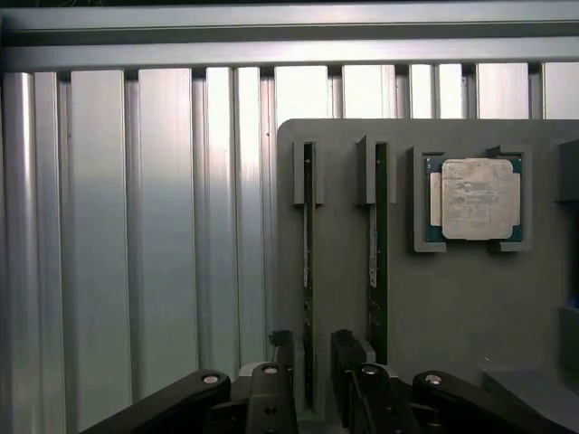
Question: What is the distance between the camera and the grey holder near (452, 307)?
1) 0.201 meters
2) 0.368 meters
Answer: 1)

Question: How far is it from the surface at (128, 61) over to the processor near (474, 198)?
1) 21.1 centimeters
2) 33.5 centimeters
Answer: 1)

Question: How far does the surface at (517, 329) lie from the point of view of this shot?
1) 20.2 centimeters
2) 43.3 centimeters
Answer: 1)

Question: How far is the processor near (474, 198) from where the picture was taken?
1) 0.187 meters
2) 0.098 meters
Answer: 1)

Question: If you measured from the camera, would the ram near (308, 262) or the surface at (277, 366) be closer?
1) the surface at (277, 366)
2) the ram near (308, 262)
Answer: 1)

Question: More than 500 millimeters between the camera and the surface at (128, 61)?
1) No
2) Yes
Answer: 1)

